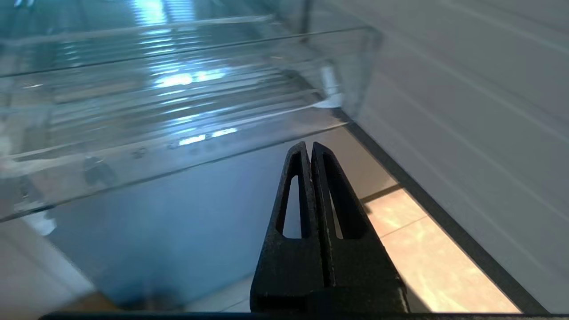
Q1. Does the surface at (358, 60) appear closer to the camera than the surface at (158, 34) in this picture? Yes or no?
A1. Yes

Q2. Measure how far the surface at (78, 38) and the surface at (358, 60) are from each other. Use cm.
A2. 47.1 centimetres

Q3. What's the difference between how far the surface at (207, 27) is and how far the surface at (415, 190) is from the camera? Use cm.
A3. 16.8 centimetres

Q4. If you measured from the camera, would the surface at (78, 38) or the surface at (460, 231) be closer?
A4. The surface at (460, 231)

Q5. What is the distance between the camera and the surface at (378, 143)? Use cm.
A5. 46.8 centimetres

